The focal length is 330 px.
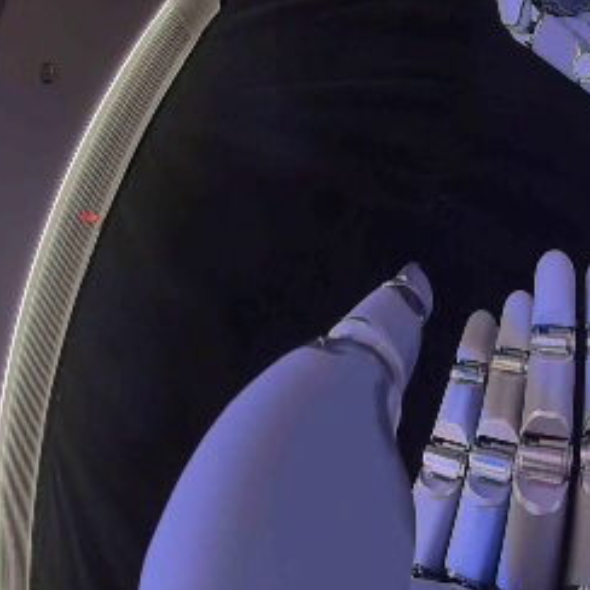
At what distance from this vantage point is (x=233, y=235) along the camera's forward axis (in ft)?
2.779

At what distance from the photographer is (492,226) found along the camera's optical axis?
1.755ft

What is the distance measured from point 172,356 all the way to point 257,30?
1.033 metres

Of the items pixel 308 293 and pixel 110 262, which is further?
pixel 110 262

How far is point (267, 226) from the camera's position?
2.617 feet

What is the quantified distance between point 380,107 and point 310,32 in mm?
462

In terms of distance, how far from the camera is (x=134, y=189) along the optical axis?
1250 mm

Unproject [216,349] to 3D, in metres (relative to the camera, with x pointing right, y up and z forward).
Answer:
(-0.184, -0.095, 0.764)

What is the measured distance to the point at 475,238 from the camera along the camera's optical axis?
54.4cm

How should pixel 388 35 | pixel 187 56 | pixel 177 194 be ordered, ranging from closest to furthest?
pixel 388 35
pixel 177 194
pixel 187 56

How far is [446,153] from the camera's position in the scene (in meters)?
0.629

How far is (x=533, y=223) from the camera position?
1.632 feet

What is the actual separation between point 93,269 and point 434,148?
1269mm

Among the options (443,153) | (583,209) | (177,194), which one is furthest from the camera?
(177,194)

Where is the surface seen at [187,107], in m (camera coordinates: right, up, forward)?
(-0.438, 0.593, 1.242)

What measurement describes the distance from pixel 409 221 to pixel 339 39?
2.005 ft

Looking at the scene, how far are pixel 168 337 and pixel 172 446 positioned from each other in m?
0.232

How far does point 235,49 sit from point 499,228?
3.786 feet

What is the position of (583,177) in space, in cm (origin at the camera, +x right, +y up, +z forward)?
(53.9, 22.2, 47.1)

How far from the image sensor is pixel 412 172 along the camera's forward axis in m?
0.652

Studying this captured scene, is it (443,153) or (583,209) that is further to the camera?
(443,153)

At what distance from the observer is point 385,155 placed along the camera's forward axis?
69.7 cm

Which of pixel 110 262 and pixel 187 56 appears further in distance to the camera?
pixel 187 56
